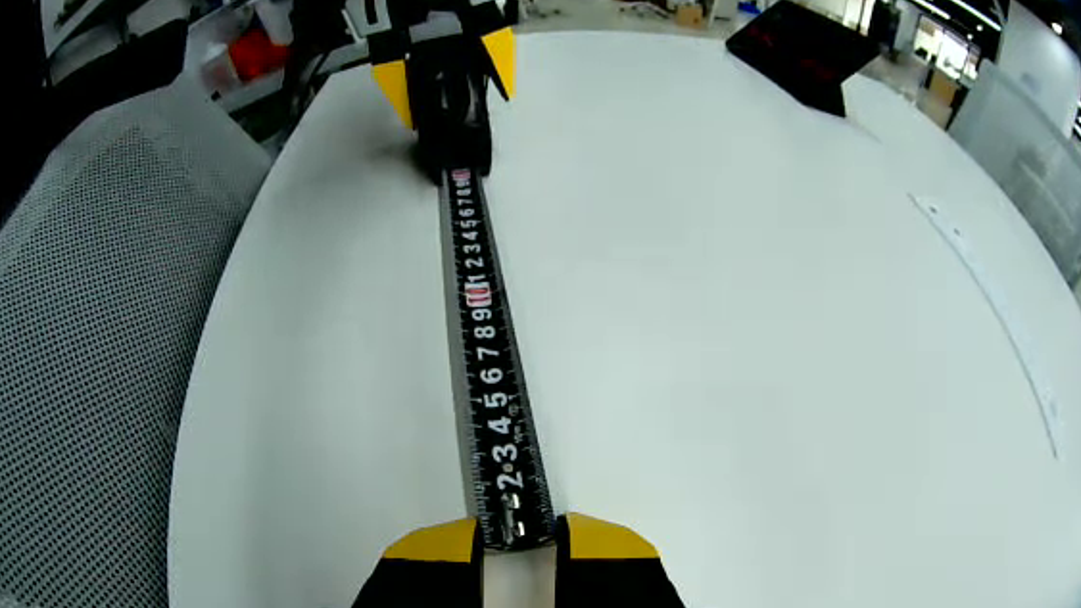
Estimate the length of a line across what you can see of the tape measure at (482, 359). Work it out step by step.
Physical size: about 2.4 cm
Endpoints: (456, 366), (517, 352)
Apparent size = sqrt((517 - 456)^2 + (366 - 352)^2) = 63 px
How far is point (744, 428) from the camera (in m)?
0.138
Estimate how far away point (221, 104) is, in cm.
83.1
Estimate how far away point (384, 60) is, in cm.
21.5
